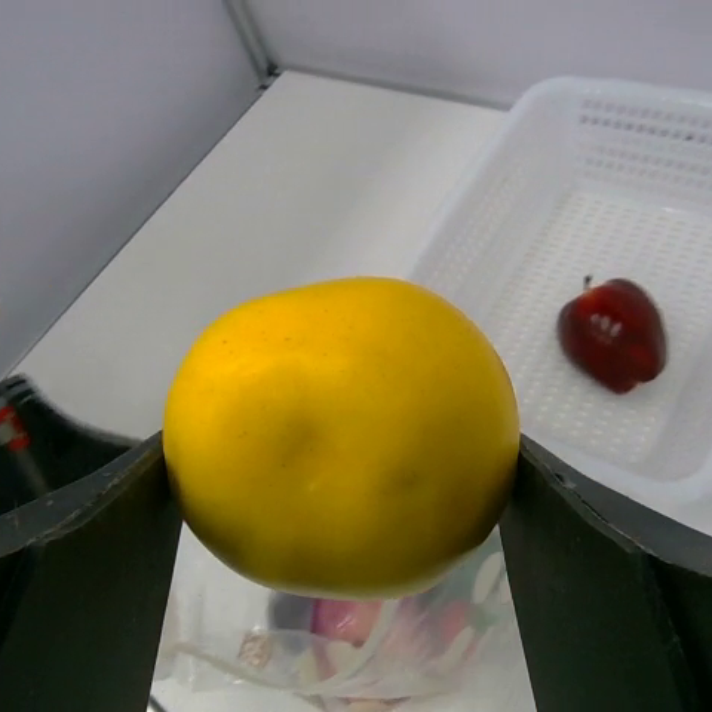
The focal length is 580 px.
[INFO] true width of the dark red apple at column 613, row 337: 0.084 metres.
